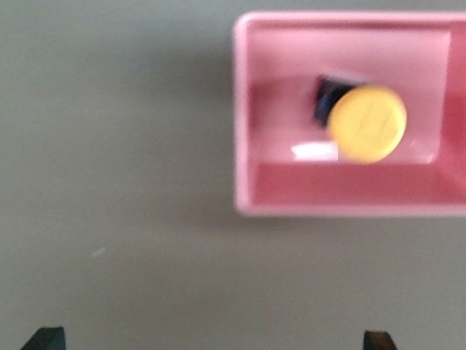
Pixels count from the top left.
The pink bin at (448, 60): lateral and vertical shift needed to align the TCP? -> 14 cm right; 10 cm up
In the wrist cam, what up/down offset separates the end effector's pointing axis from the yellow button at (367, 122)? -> 7 cm up
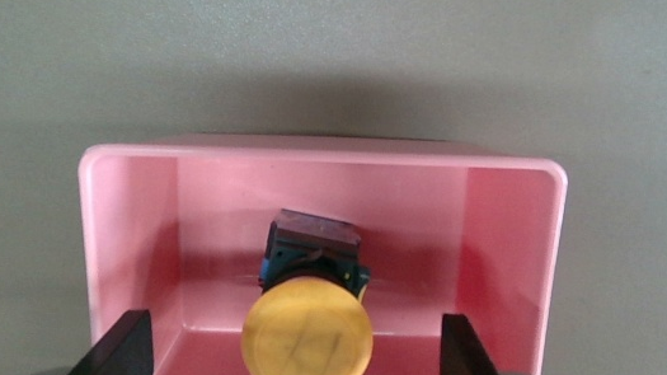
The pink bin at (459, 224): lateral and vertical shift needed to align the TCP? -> 7 cm right; 2 cm up
